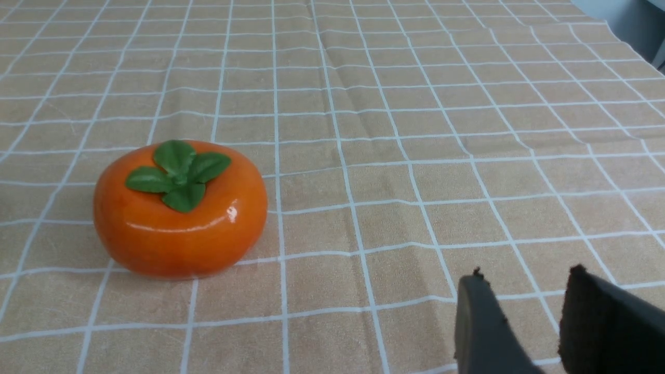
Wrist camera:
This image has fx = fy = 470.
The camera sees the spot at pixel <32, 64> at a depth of 17 in.
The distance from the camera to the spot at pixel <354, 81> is 17 in.
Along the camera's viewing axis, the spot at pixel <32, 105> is 15 in out.
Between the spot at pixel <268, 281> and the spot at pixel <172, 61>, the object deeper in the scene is the spot at pixel <172, 61>.
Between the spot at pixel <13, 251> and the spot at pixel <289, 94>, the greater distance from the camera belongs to the spot at pixel <289, 94>.
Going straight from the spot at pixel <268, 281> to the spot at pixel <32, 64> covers 14 in.
